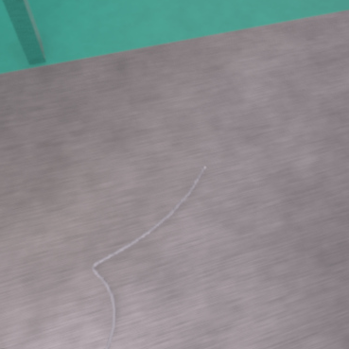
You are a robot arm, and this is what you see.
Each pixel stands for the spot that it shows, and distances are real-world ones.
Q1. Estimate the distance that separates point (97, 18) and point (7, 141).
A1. approx. 61.8 inches

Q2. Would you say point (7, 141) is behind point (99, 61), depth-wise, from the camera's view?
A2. no

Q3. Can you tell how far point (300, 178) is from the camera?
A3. approx. 16.0 inches

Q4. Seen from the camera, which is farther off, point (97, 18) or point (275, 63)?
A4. point (97, 18)

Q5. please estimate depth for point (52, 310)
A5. approx. 12.8 inches

